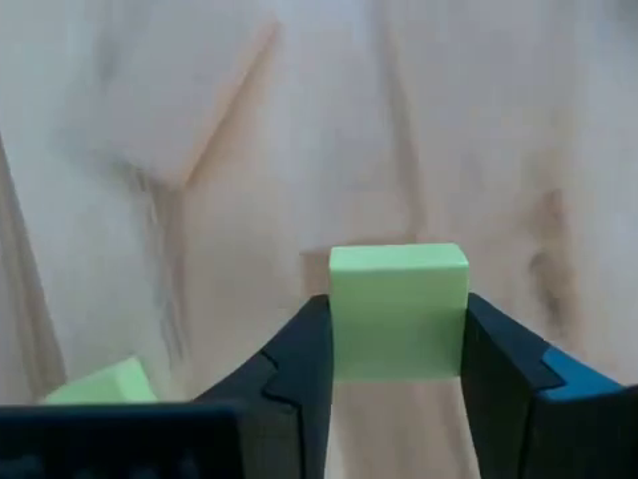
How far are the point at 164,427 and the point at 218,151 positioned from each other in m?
0.114

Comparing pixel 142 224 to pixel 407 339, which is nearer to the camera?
pixel 407 339

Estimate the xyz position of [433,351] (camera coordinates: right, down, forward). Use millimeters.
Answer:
(27, 26, 98)

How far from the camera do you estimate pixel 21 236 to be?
5.85 inches

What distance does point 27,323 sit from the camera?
152 mm

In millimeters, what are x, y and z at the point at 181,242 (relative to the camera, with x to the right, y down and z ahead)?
(-45, 1, 144)

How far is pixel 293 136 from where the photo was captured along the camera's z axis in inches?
5.43

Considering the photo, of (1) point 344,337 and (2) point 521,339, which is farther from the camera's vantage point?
(1) point 344,337

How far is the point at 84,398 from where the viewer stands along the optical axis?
0.142 meters

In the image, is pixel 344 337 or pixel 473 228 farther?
pixel 473 228

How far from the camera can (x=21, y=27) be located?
5.58 inches

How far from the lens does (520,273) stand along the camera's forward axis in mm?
136

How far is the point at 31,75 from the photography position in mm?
143

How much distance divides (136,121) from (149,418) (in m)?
0.125

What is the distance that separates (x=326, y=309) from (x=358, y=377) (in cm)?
2.0

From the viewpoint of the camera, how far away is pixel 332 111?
0.136 meters

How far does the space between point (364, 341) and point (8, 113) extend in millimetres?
135

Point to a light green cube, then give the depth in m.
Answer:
(400, 309), 0.096 m
